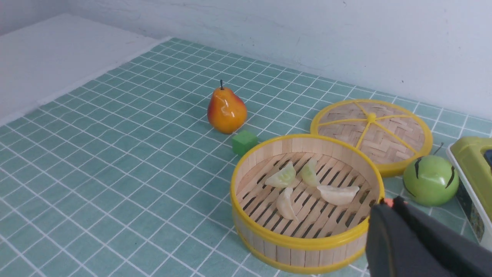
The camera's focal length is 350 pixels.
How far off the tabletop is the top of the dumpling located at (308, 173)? about 36 mm
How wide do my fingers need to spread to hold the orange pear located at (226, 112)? about 81 mm
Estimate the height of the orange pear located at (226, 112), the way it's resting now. about 90 mm
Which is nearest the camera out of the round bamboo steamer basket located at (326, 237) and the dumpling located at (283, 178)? the round bamboo steamer basket
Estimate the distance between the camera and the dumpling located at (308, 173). about 572 mm
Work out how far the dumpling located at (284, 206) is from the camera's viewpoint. about 526 mm
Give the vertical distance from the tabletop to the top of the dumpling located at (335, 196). about 51 mm
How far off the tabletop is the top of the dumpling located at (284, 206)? about 31 mm
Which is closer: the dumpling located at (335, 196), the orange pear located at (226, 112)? the dumpling
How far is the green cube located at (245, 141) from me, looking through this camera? about 648 mm
